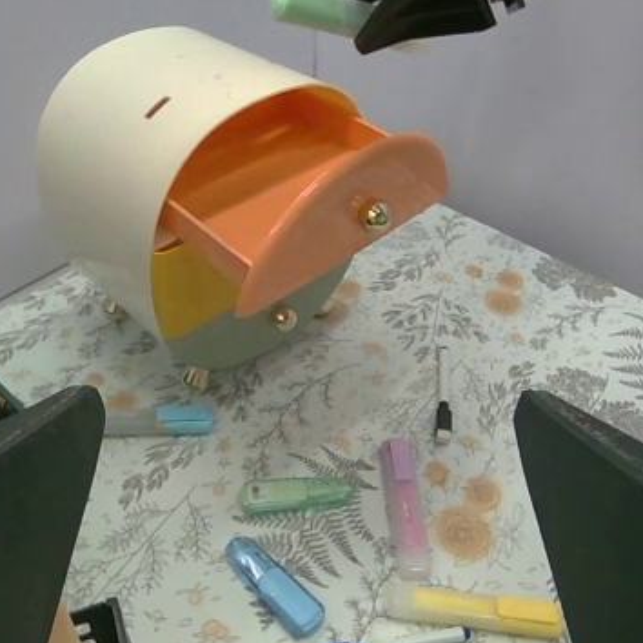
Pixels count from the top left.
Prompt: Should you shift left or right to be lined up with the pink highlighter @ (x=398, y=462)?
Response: Right.

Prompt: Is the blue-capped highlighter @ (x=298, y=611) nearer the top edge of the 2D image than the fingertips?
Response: No.

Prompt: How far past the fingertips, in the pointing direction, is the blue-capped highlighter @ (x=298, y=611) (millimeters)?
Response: Around 69mm.

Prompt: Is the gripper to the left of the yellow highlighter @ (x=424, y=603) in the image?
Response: Yes.

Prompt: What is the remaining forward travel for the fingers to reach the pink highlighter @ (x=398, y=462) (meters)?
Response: Around 0.191m.

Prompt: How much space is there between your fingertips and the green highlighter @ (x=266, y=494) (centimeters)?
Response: Around 40.3cm.

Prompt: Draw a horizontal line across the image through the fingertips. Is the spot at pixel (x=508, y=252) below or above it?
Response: Above.

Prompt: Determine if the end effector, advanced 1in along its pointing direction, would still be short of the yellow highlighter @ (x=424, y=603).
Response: Yes.

